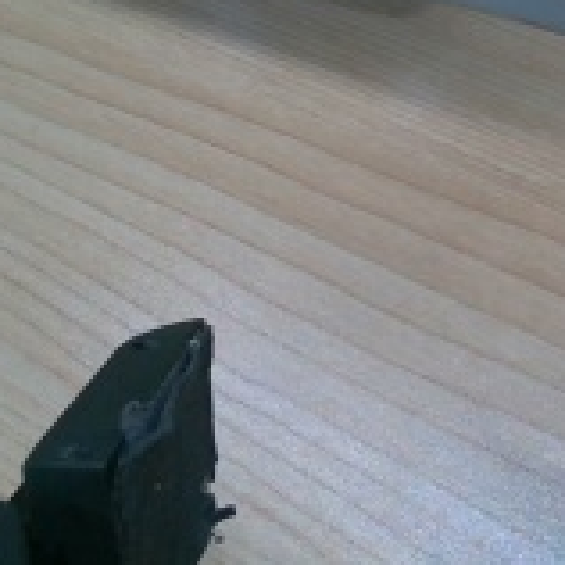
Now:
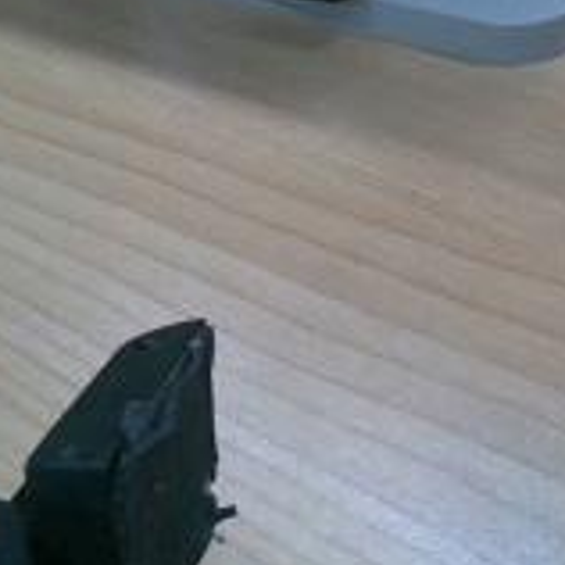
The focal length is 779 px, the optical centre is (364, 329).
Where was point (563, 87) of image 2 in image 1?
out of view
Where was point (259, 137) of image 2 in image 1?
[344, 110]
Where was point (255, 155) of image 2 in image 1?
[341, 130]
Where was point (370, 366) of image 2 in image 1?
[472, 365]
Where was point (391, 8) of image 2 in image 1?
out of view
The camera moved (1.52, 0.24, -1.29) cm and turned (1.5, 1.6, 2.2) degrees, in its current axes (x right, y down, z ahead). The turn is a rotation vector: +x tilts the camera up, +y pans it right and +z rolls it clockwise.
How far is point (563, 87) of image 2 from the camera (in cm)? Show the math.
Match in image 1: out of view, so can't triangulate
Depth ≈ 19.4 cm
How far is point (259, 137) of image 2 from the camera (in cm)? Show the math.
Match in image 1: (344, 110)
Lens distortion: small
With the camera's turn undone = (344, 110) rotated by (-1.5, -1.6, -2.2) degrees = (314, 133)
Parallax in x = 314 − 259 = 55 px
Pixels from centre = 314 − 364 = -50 px
Depth = (focal length × move right − pixels from centre × move ahead) ÷ parallax = (779 × 1.52 − (-50) × (-1.29)) ÷ 55 = (1184.08 − 64.5) ÷ 55 = 1119.58 ÷ 55 = 20.4 cm
